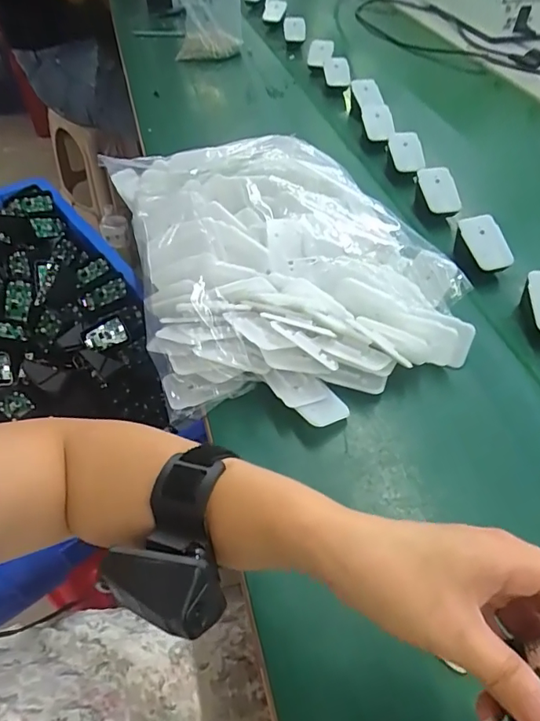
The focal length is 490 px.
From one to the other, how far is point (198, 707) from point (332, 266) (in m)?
0.385

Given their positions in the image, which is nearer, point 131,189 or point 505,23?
point 131,189

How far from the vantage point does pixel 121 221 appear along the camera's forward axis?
1410 millimetres

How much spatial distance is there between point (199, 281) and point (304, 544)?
0.908 feet

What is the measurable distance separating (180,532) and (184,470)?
0.104 ft

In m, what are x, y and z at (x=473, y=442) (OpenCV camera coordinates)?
(0.166, 0.067, 0.400)

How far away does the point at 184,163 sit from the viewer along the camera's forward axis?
524 mm

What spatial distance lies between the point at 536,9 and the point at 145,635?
44.97 inches

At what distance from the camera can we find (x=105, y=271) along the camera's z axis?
2.306 feet

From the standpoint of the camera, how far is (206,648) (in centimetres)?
41.6

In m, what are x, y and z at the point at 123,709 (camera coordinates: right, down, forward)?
(-0.102, 0.244, 0.343)

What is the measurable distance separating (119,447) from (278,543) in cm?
11.6

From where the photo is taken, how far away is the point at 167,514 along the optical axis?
0.265m

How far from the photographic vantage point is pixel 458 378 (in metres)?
0.448

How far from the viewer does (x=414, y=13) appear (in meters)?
1.017

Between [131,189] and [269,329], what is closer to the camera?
[269,329]

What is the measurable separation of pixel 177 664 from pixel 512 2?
1106mm

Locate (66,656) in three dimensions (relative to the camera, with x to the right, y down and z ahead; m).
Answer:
(-0.163, 0.236, 0.392)

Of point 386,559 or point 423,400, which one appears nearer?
point 386,559

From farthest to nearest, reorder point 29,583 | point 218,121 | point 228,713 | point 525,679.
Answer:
point 218,121 > point 29,583 > point 228,713 > point 525,679

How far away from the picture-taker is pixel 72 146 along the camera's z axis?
4.613 feet

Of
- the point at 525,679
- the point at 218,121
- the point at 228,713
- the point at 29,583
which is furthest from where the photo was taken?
the point at 218,121

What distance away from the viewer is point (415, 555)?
0.682 feet
